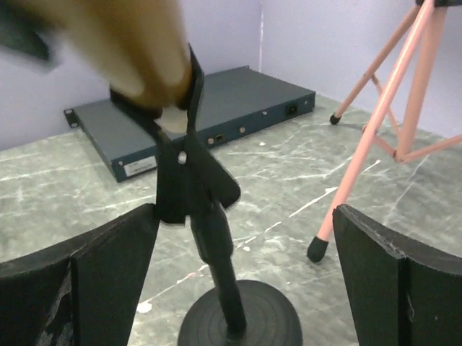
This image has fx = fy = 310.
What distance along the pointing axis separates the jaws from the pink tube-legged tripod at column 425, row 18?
about 0.251 m
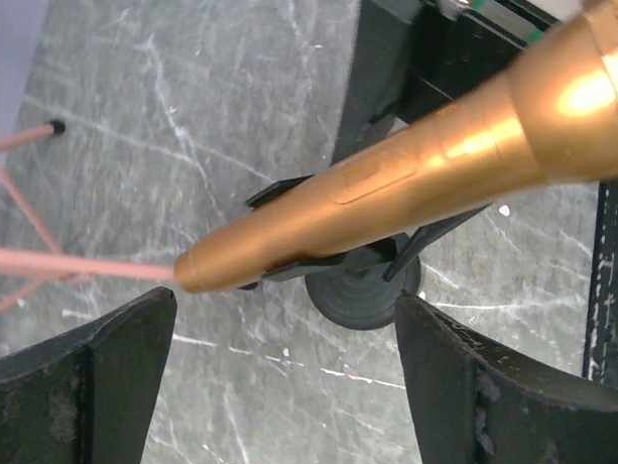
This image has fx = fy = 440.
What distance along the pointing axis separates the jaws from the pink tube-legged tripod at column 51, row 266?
about 0.121 m
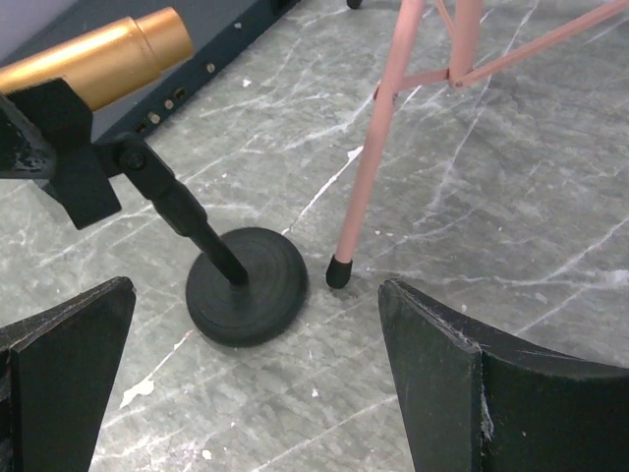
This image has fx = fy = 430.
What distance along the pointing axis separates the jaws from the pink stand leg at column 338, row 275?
about 0.116 m
